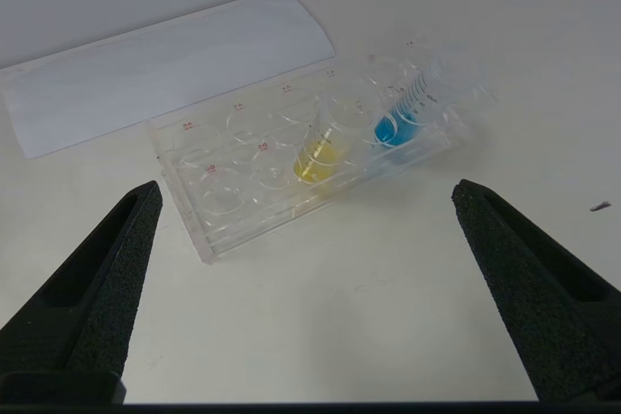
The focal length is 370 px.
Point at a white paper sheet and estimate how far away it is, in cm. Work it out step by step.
Pixel: (134, 78)
Edge pixels: (12, 119), (311, 17)
Apparent span = √((311 − 12)² + (119 − 17)²) = 316 px
Real span ≈ 30.4 cm
Depth = focal length × real span ÷ apparent span = 370 × 30.4 ÷ 316 = 35.6 cm
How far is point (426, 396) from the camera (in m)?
0.246
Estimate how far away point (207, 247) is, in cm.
27.9
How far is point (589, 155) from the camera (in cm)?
34.3
